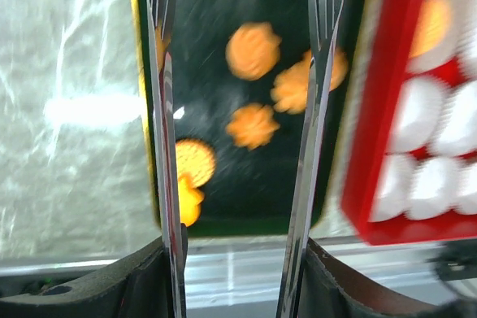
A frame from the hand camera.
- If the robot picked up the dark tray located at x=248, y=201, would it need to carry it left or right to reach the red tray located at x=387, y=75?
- right
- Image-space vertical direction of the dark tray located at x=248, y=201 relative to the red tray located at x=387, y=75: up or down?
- down
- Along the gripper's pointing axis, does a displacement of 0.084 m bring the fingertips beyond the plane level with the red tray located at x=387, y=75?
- no
